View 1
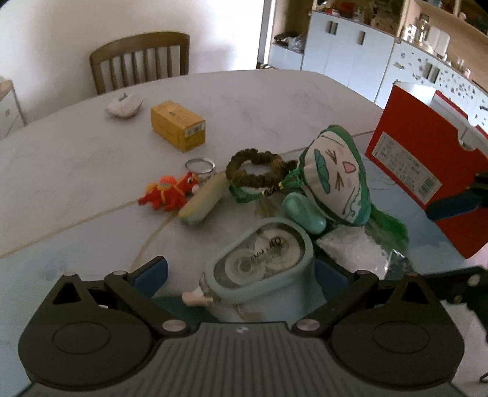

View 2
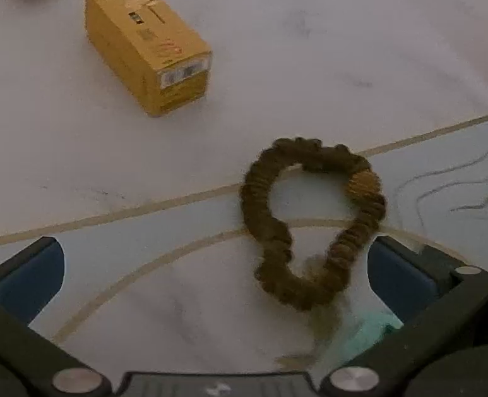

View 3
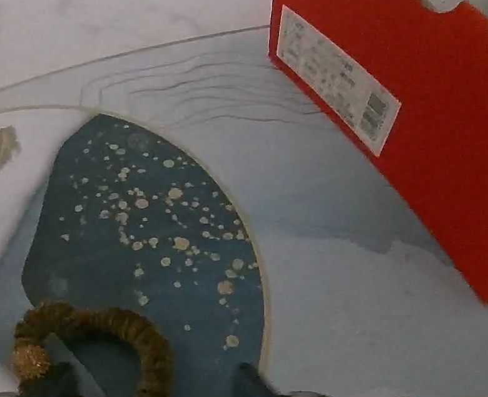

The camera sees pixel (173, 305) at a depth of 18.6 cm.
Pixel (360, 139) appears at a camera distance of 25.5 cm.
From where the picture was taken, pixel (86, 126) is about 24.8 cm away.
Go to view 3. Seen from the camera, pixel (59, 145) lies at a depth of 23.8 cm.
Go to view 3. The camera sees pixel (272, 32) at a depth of 28.9 cm.
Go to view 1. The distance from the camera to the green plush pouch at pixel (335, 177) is 13.9 cm.
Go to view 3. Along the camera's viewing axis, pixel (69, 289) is 18.4 cm out.
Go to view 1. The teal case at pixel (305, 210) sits 16.9 cm from the camera.
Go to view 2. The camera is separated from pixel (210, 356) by 16.4 cm.
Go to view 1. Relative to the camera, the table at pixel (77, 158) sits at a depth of 22.2 cm.
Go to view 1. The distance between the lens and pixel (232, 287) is 13.7 cm.
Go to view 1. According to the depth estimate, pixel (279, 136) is 27.6 cm from the camera.
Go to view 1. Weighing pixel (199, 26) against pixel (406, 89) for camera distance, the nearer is pixel (406, 89).
